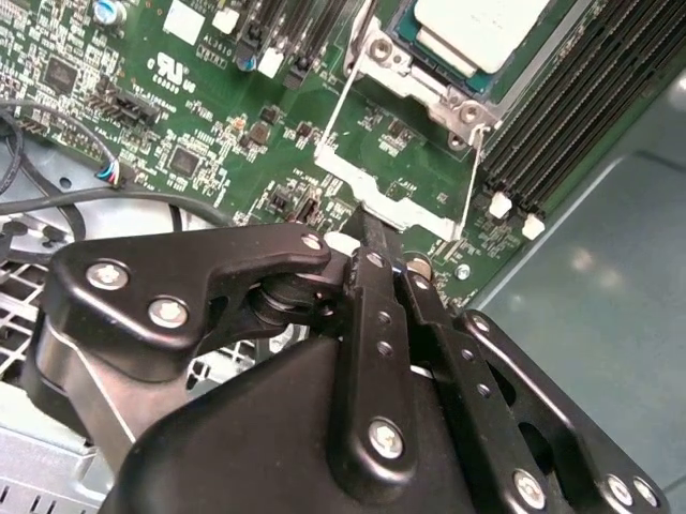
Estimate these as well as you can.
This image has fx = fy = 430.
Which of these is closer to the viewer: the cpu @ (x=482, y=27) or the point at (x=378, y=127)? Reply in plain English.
Of the point at (x=378, y=127) and the cpu @ (x=482, y=27), the one nearer the lens is the cpu @ (x=482, y=27).
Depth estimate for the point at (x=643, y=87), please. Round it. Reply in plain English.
From the viewpoint of this photo, the point at (x=643, y=87) is 18 cm away.
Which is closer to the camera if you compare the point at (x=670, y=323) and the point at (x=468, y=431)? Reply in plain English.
Between the point at (x=670, y=323) and the point at (x=468, y=431), the lens is nearest to the point at (x=468, y=431).
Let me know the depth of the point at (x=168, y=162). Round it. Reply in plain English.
The range from the camera to the point at (x=168, y=162) is 20 cm.
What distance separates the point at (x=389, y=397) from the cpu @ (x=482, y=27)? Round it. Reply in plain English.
Between the point at (x=389, y=397) and the cpu @ (x=482, y=27), the distance is 16 cm.
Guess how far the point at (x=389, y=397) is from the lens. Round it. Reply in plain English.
The distance from the camera to the point at (x=389, y=397) is 7 cm.
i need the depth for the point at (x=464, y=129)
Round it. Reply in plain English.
Looking through the camera, the point at (x=464, y=129) is about 19 cm away.
